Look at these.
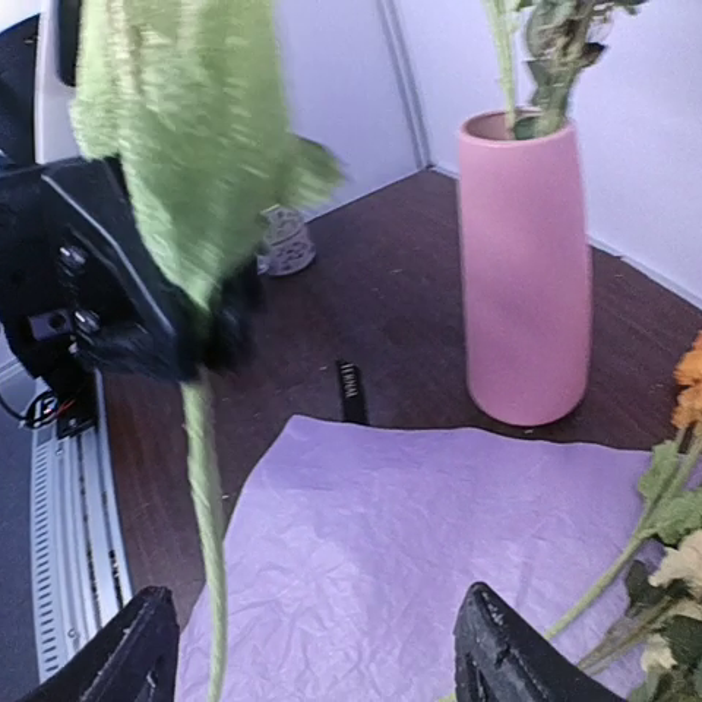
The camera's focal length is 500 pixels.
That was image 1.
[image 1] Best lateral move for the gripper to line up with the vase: right.
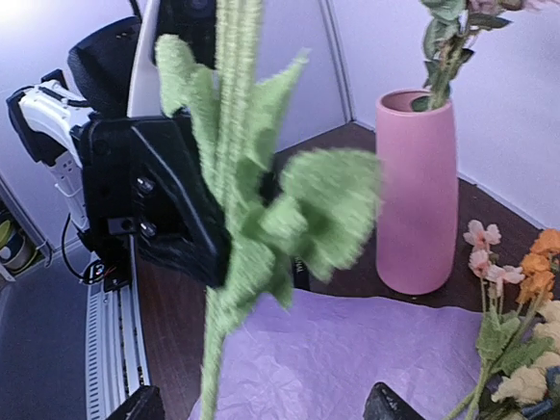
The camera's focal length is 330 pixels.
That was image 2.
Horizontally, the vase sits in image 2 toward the right.
